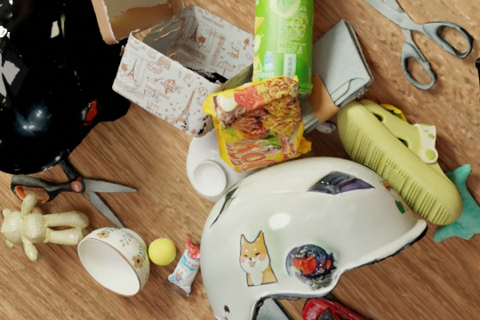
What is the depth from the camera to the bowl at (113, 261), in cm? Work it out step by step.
Edge pixels: (79, 260), (149, 260)
True size across the line of sight ~ 10.3 cm
Apparent size = 149 - 79 = 70 px
Focal length ~ 820 px
Depth = focal length * true size / apparent size = 820 * 10.3 / 70 = 120.7 cm
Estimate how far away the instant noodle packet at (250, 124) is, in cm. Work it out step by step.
Edge pixels: (203, 111), (299, 86)
True size across the line of sight ~ 11.2 cm
Apparent size = sqrt((299 - 203)**2 + (111 - 86)**2) = 99 px
Depth = focal length * true size / apparent size = 820 * 11.2 / 99 = 92.8 cm
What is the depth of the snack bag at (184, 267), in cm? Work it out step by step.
Edge pixels: (198, 244), (175, 293)
True size across the line of sight ~ 7.8 cm
Apparent size = sqrt((198 - 175)**2 + (293 - 244)**2) = 54 px
Depth = focal length * true size / apparent size = 820 * 7.8 / 54 = 118.4 cm
